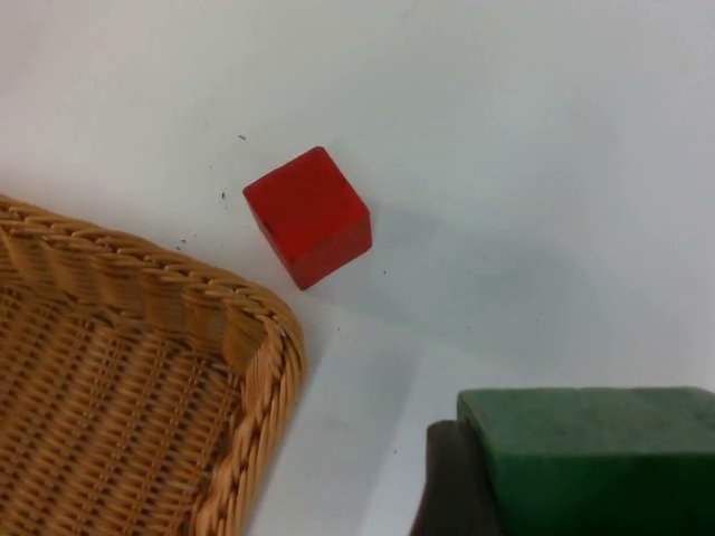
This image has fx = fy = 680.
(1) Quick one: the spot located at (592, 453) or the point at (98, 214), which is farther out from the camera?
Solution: point at (98, 214)
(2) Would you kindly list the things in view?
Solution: red cube, brown woven basket, green-and-black gripper part, white surface
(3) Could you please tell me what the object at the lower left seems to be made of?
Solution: It seems to be made of woven wicker or a similar material.
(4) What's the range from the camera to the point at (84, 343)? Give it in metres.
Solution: 0.366
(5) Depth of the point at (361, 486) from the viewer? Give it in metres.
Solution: 0.345
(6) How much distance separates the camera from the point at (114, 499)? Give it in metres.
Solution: 0.337
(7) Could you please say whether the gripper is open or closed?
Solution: can't tell, only part is visible
